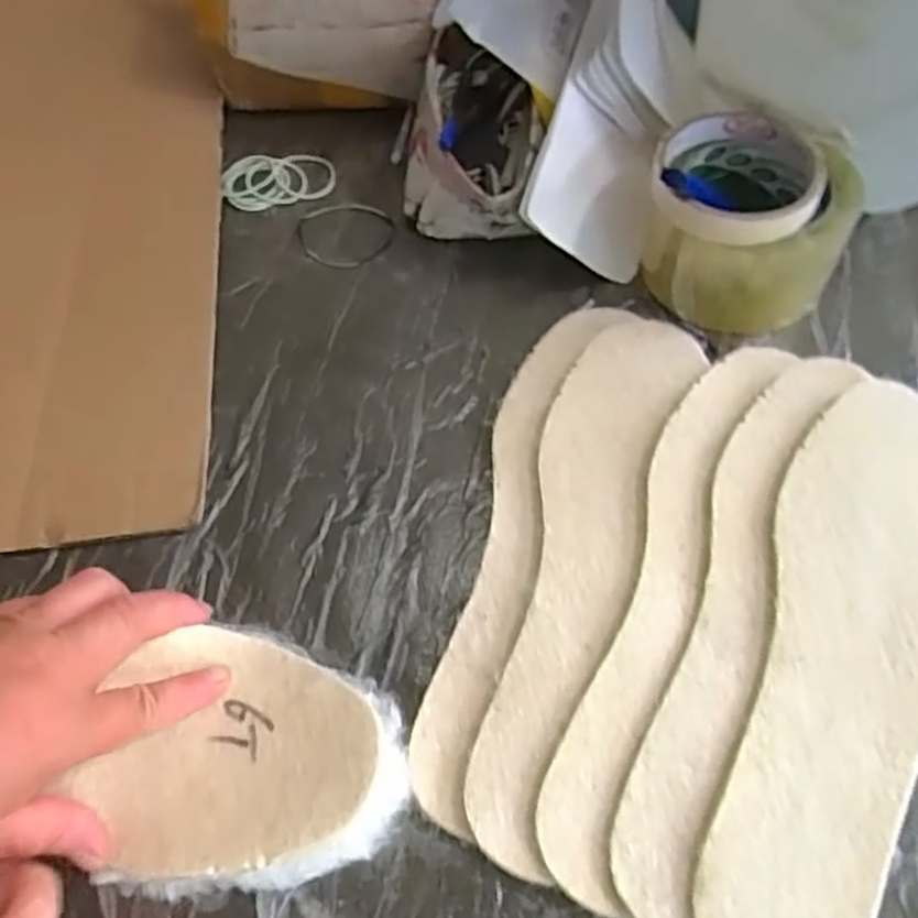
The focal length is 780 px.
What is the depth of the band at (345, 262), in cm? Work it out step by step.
Edges: (295, 230), (395, 230)
Physical size ≈ 6.5 cm
Size in pixels = 395 − 295 = 100 px
Depth = focal length × physical size / size in pixels = 780 × 6.5 / 100 = 50.7 cm
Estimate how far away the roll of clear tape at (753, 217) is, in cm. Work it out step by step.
Edges: (751, 112), (751, 336)
Physical size ≈ 12.5 cm
Size in pixels = 336 − 112 = 224 px
Depth = focal length × physical size / size in pixels = 780 × 12.5 / 224 = 43.5 cm
